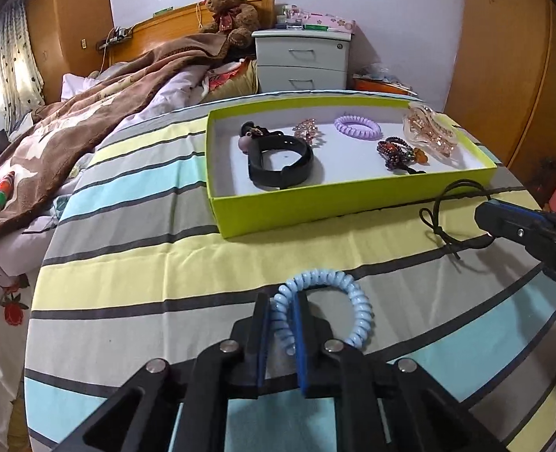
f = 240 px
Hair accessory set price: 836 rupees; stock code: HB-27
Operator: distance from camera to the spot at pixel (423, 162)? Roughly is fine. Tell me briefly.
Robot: It's about 209 millimeters away.
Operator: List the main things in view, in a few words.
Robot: Gripper, hair ties, tray, striped cloth, drawers, teddy bear, blanket
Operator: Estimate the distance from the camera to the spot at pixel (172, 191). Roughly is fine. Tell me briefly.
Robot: I'd say 191 millimeters.
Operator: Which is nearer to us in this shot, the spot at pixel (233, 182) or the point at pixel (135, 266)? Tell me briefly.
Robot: The point at pixel (135, 266), I think.
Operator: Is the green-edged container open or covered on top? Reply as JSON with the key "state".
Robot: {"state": "open"}
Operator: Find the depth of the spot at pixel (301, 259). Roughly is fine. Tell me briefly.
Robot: That's 145 millimeters.
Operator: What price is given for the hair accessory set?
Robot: The hair accessory set is priced at 836 rupees.
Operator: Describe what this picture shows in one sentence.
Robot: A black gripper reaches toward a light blue coiled hair tie on a striped surface, with a green and white tray of hair accessories behind it and a bedroom in the background.
